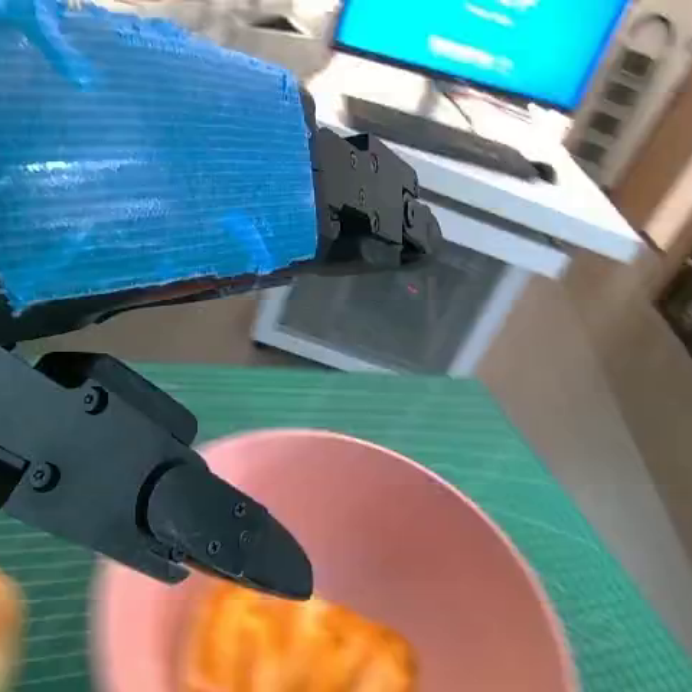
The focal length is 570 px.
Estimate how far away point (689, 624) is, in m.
1.360
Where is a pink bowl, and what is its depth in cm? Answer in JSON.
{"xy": [400, 547], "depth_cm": 31.9}
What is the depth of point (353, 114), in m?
1.102
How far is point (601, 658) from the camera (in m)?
0.361
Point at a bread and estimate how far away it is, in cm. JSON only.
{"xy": [253, 642], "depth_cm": 23.2}
